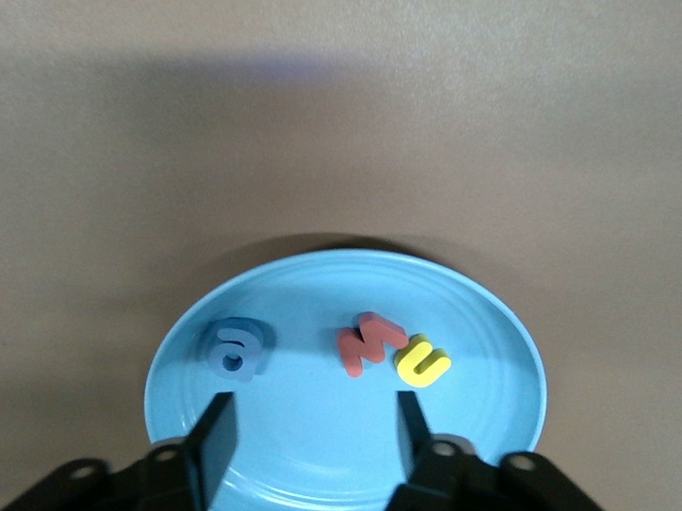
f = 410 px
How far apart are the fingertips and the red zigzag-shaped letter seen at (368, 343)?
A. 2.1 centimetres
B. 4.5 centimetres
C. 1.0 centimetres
B
